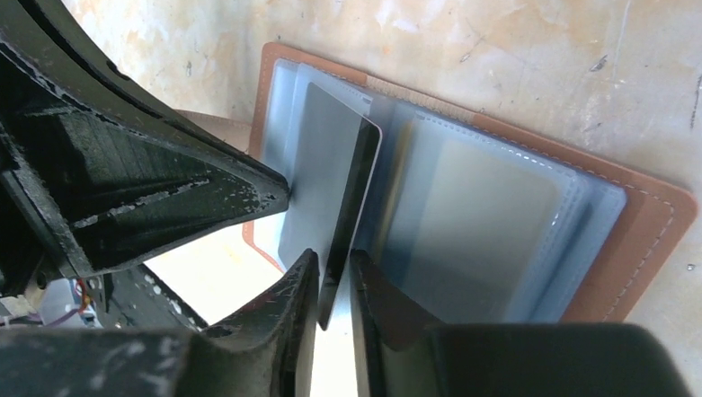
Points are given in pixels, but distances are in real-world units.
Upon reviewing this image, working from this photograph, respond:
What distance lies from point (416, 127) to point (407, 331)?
0.068 m

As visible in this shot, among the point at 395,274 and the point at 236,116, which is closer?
the point at 395,274

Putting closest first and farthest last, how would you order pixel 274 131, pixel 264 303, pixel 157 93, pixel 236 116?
pixel 264 303, pixel 274 131, pixel 236 116, pixel 157 93

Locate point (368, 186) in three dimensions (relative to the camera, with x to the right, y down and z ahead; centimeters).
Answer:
(0.6, -0.4, 13.7)

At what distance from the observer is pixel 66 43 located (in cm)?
12.2

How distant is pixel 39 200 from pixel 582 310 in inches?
6.45

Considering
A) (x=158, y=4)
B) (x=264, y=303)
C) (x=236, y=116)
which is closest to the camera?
(x=264, y=303)

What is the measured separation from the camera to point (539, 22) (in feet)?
0.345

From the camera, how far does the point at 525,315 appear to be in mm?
108

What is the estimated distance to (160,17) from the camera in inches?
9.34

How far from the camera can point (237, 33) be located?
190mm

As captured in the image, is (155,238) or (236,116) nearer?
(155,238)

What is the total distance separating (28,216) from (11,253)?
0.017m

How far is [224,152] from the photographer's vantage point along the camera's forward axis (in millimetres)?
152

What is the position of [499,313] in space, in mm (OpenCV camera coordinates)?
(43, 34, 112)

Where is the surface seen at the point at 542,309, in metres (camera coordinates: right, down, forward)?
(0.053, 0.031, 0.107)

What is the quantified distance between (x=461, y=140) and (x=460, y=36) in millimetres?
34

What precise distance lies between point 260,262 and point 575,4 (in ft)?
0.578

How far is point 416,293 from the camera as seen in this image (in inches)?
5.17

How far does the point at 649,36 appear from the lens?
0.299ft

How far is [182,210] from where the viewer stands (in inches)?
6.02

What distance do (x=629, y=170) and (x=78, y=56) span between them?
0.165 m

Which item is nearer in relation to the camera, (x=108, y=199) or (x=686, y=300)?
(x=686, y=300)
